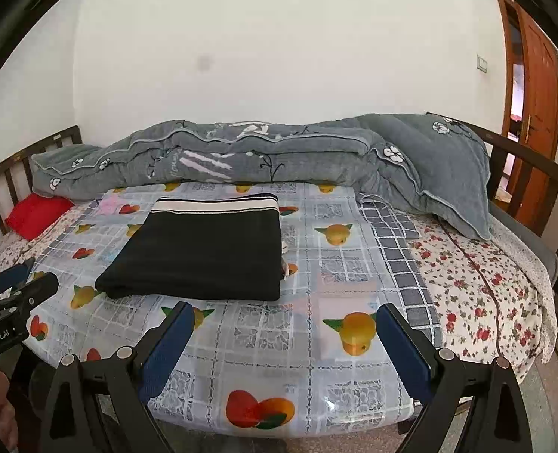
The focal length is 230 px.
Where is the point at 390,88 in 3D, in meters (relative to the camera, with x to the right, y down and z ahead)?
(0.458, -0.592, 0.764)

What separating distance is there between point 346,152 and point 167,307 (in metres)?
0.56

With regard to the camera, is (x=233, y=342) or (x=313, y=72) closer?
(x=233, y=342)

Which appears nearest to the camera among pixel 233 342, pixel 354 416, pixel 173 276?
pixel 354 416

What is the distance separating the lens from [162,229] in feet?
1.45

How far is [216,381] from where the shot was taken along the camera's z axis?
0.753 ft

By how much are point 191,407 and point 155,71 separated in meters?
1.18

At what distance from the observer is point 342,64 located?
733 millimetres

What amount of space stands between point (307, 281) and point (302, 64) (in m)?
0.83

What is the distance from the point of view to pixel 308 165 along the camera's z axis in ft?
2.04

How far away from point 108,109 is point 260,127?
2.950 feet

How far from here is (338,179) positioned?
2.079ft

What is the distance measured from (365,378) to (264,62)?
1011 millimetres

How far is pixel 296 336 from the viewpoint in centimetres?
27.5

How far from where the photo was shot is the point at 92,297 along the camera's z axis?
12.22 inches

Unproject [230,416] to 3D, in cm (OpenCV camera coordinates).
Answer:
(-6.0, 22.3, 20.0)

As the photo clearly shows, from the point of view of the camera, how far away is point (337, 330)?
0.913ft

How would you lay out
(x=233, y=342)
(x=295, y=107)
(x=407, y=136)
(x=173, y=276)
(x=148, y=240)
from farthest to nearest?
(x=295, y=107) → (x=407, y=136) → (x=148, y=240) → (x=173, y=276) → (x=233, y=342)

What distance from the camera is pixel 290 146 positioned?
61.6 cm

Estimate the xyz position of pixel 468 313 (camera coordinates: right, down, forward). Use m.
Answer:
(0.318, 0.140, 0.269)

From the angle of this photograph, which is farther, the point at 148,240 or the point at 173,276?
the point at 148,240

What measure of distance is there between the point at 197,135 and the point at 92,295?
55.4 centimetres

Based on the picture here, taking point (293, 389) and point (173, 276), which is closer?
point (293, 389)
